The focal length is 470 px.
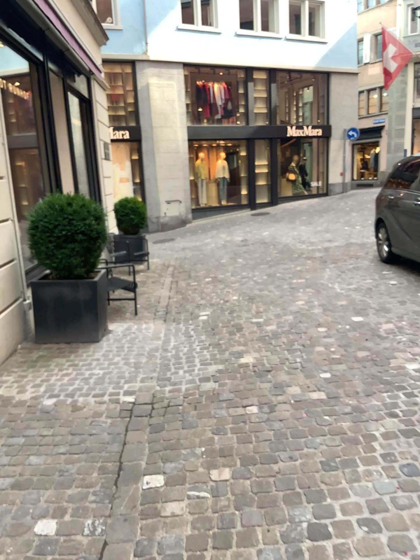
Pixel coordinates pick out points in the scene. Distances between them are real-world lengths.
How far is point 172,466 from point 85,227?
2.57 m

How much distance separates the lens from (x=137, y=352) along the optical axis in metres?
4.10

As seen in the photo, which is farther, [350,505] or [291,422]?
[291,422]

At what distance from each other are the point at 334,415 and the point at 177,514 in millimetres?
1103

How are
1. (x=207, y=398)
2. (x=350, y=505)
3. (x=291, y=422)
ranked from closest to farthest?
1. (x=350, y=505)
2. (x=291, y=422)
3. (x=207, y=398)

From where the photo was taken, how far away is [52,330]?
4.43 meters

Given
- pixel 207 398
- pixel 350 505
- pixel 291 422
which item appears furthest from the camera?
pixel 207 398

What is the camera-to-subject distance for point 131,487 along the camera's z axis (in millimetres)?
2234

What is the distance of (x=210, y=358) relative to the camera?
3.81 metres

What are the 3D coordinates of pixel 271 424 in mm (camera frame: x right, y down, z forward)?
(353, 856, 2666)

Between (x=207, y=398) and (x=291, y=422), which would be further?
(x=207, y=398)

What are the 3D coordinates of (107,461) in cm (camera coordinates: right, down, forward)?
(-53, 98, 244)

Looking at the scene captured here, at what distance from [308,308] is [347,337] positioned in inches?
37.1

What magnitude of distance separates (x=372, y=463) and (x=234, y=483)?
2.18ft

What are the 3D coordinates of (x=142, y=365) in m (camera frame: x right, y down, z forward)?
(-0.54, 0.74, 3.79)

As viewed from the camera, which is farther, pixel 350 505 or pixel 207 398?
pixel 207 398

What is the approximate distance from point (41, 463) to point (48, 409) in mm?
640

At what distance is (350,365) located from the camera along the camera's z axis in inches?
132

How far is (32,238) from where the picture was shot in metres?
4.30

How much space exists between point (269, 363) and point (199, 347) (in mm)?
751

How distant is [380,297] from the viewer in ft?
16.1

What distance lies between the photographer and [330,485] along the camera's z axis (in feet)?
6.93

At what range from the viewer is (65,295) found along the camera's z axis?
171 inches
